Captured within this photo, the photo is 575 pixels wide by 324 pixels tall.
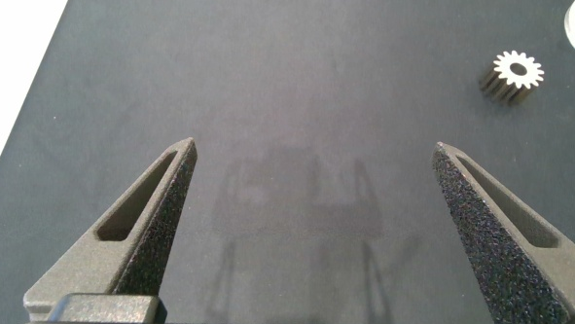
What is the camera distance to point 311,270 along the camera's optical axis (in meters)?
0.23

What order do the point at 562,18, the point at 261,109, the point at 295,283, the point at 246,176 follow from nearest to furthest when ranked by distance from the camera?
the point at 295,283 < the point at 246,176 < the point at 261,109 < the point at 562,18

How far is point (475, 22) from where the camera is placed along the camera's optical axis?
338 mm

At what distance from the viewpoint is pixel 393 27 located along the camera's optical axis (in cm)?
33.6

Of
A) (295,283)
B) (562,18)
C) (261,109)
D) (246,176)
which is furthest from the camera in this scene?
(562,18)

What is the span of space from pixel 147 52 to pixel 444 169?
31.2 cm

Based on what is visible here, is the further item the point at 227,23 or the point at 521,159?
the point at 227,23

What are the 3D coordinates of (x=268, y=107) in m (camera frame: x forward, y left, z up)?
(0.294, 0.018, 0.051)

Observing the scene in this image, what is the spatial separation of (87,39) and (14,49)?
7.4 centimetres

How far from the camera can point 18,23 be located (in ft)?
1.12

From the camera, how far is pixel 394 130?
283 millimetres

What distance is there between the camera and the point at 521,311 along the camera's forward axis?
7.6 centimetres

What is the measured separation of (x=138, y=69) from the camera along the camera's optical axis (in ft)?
1.03

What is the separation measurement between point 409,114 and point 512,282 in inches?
9.07

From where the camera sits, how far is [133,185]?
97 millimetres

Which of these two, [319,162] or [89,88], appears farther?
[89,88]

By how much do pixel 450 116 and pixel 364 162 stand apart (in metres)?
0.10

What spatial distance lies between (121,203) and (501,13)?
0.42 meters

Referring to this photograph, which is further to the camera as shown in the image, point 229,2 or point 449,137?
point 229,2

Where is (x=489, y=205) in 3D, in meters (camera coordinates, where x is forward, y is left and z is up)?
(0.088, -0.057, -0.012)

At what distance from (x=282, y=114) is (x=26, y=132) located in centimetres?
23.3

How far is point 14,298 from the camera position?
0.23m

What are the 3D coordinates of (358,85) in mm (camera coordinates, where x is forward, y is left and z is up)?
(304, -69, 74)
